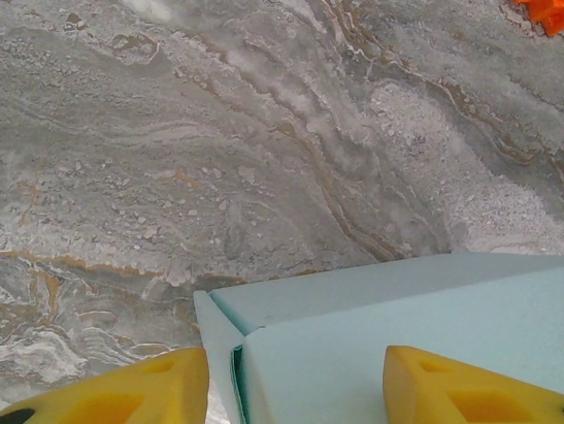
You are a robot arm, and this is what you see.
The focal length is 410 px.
### Which has more distance from the camera: the point at (250,40) or the point at (95,380)? Tell me briefly.
Probably the point at (250,40).

### distance from camera to the box near (418,321), in centimetres? Tell me briefly.
It's roughly 11.5 cm from the lens.

### By what amount is the point at (433,160) deeper than the point at (125,55), in centimetres? Tell me briefly.
The point at (433,160) sits 4.7 cm further back.

### How far off is the point at (296,165) from whoever took this picture, in centimetres? Tell me briefly.
Around 22.4 cm.

### Next, the distance between the point at (10,103) and the point at (112,185). [centimetres] Tell me briefly.
Around 5.7 cm.

